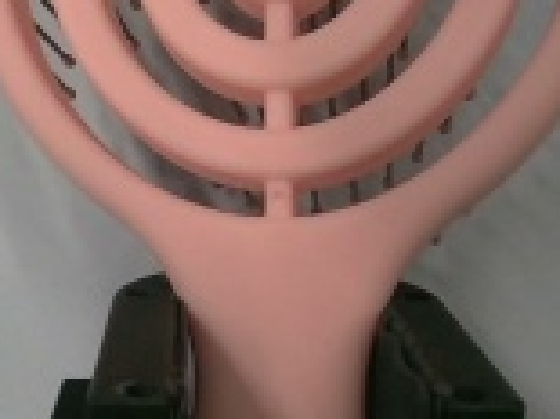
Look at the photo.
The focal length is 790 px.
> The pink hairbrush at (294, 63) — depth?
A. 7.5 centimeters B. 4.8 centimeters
A
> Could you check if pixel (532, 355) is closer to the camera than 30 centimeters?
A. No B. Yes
B
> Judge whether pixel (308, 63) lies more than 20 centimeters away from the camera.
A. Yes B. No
B
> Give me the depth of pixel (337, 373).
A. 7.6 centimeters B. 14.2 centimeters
A
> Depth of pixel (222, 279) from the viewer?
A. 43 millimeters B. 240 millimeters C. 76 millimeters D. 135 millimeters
C
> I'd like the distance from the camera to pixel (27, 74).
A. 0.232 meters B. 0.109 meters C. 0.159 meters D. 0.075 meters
D
